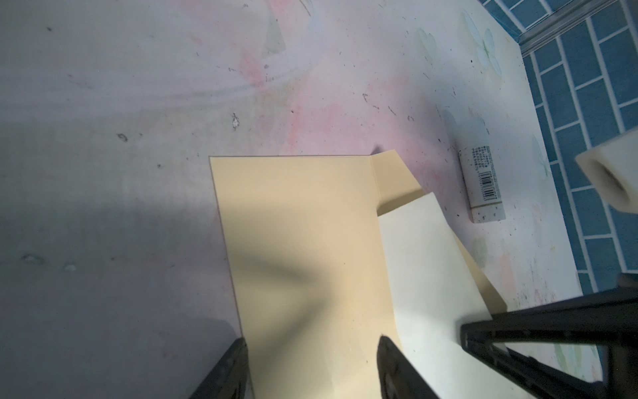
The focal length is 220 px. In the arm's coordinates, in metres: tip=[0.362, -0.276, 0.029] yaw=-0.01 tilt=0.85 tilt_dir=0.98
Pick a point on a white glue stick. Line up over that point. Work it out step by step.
White glue stick: at (483, 175)
Where the gripper would land: (286, 336)
Offset right in the image ~ 0.196 m
Offset up in the image ~ 0.113 m
Image right, in the arm's axes = (cos(yaw), sin(yaw)) = (cos(-0.01), sin(-0.01)) = (1.000, -0.010)
Image up, in the arm's axes = (-sin(yaw), cos(yaw)) = (0.010, 1.000)
Move = offset right * image right + offset up * image up = 0.196 * (1.000, -0.010) + 0.113 * (0.010, 1.000) = (0.197, 0.111) m
Goal = tip + move = (0.362, -0.276) + (0.197, 0.111) = (0.559, -0.165) m
Length of the move = sqrt(0.197**2 + 0.111**2) = 0.226 m
Lined up before moving (within 0.02 m)? 0.226 >= 0.02, so no
